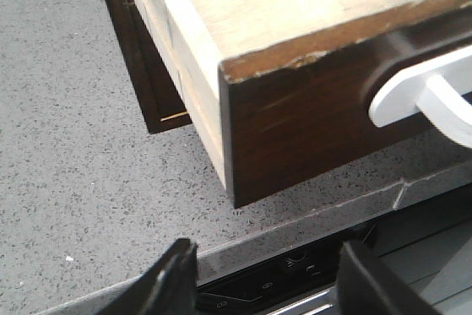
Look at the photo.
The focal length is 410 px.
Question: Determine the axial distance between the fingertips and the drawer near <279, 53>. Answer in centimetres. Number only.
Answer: 3.0

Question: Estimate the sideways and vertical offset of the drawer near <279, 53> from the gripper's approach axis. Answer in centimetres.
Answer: 0.3 to the right / 5.5 up

